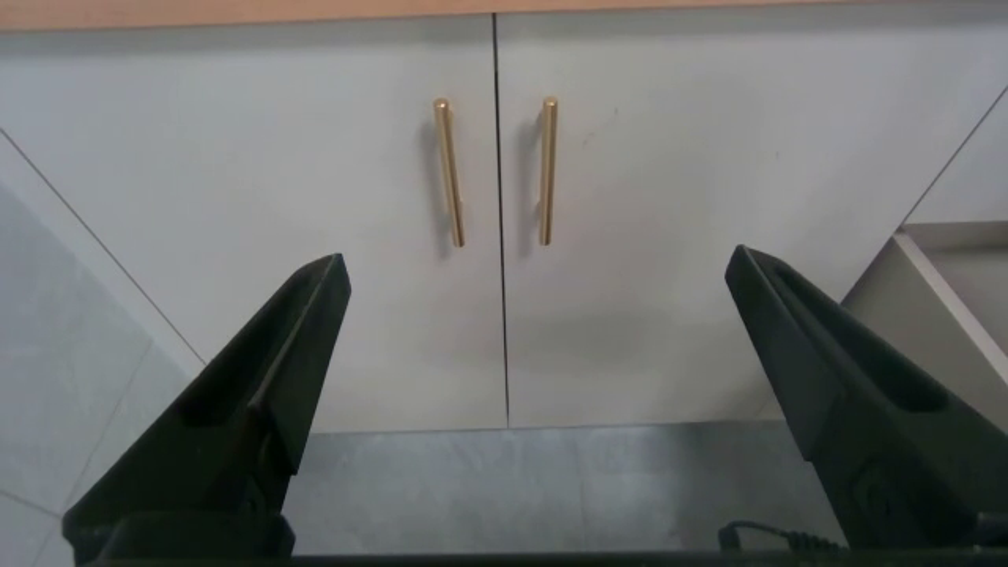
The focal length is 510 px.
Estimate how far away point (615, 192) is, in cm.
45.3
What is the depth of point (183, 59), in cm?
34.7
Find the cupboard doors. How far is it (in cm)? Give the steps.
Pixel: (315, 205)
Opposite edges: (97, 237), (494, 221)
Size in the image = sqrt((494 - 97)^2 + (237 - 221)^2) = 397 px
True size: about 37.0 cm
Distance from the camera = focal length * true size / size in the image = 510 * 37.0 / 397 = 47.5 cm
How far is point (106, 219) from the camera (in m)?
0.456
